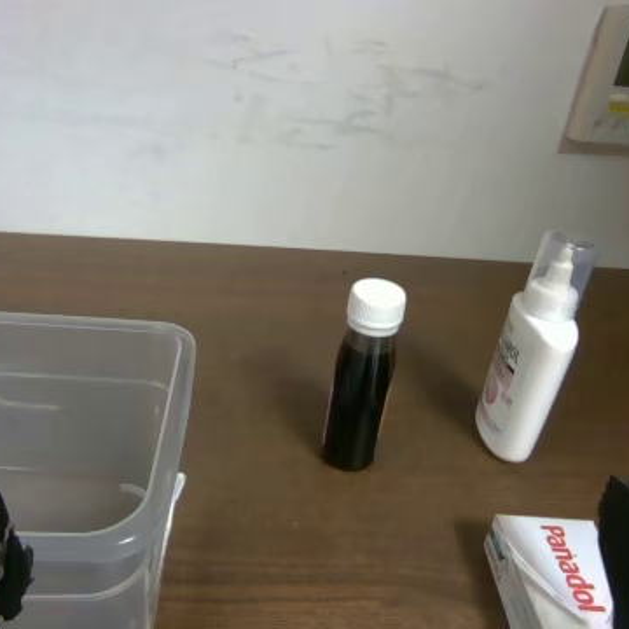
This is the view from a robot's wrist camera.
<question>Relative to the gripper, is the white cap at (378, 297) on the left?
(A) No
(B) Yes</question>
<answer>A</answer>
<question>Find the offset of the white carton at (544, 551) from the fingertip point, expressed in the gripper frame.
(A) left by 12.3cm, then up by 14.2cm, then forward by 12.4cm
(B) left by 12.3cm, then down by 14.2cm, then forward by 12.4cm
(C) right by 12.3cm, then down by 14.2cm, then forward by 12.4cm
(D) right by 12.3cm, then up by 14.2cm, then forward by 12.4cm</question>
<answer>C</answer>
